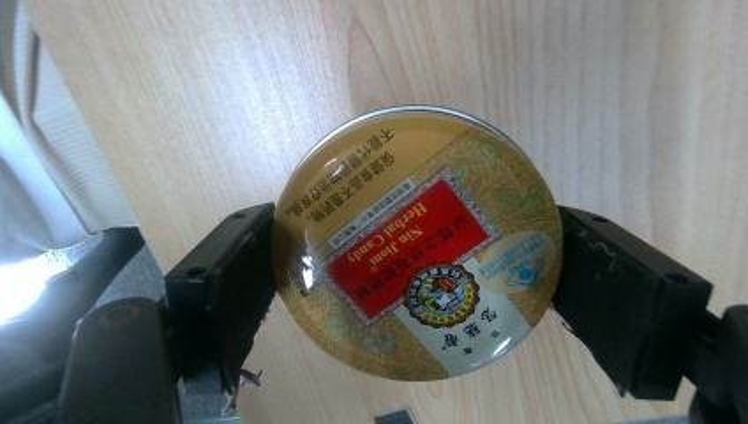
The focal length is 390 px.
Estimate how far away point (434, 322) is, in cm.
8.8
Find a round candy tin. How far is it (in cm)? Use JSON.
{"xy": [417, 230], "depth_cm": 8.3}
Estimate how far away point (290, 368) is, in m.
0.22
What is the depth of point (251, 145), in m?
0.17
